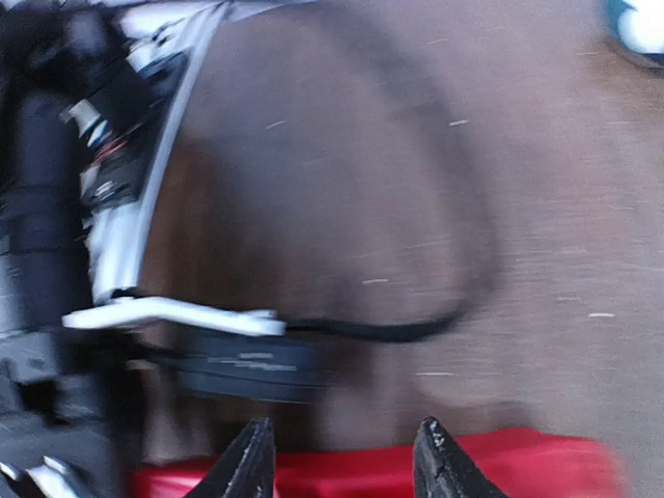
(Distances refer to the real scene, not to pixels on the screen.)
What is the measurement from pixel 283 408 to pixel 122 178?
22.9cm

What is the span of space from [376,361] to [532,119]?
182 mm

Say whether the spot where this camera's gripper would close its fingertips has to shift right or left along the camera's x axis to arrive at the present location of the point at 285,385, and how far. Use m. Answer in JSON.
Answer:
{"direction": "left", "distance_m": 0.018}

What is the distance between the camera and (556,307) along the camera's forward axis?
152 millimetres

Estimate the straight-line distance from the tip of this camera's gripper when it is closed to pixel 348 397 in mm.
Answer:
72

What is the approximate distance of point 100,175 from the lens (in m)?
0.273

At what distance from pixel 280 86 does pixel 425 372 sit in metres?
0.238

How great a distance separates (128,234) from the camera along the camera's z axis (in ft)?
0.790

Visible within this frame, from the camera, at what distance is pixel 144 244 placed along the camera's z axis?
234 millimetres

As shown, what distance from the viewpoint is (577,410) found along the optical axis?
13.0 centimetres

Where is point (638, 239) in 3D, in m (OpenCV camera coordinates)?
(0.174, -0.005, 0.151)

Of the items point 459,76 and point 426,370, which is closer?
point 426,370

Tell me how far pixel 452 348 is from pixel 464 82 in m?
0.183

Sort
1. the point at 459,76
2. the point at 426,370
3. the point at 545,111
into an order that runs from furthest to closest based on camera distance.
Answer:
the point at 459,76, the point at 545,111, the point at 426,370

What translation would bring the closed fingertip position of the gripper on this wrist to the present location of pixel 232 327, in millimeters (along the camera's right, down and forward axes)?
(-35, -29, 17)

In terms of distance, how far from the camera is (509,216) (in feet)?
0.584

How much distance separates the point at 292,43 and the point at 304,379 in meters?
0.301

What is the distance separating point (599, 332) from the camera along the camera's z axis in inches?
5.54

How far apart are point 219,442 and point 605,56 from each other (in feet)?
1.312

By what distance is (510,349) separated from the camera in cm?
15.1

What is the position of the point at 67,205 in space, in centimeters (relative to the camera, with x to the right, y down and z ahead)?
(-9.5, -1.4, 9.8)

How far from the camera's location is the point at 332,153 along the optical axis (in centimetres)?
22.4

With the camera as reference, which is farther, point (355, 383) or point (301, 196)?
point (301, 196)

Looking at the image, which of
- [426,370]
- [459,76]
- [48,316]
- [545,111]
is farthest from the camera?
[459,76]

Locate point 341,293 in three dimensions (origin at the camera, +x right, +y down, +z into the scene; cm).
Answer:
(0.3, 2.4, 18.4)

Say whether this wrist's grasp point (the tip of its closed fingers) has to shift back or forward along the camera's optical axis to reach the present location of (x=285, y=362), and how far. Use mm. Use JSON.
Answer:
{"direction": "forward", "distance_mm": 17}
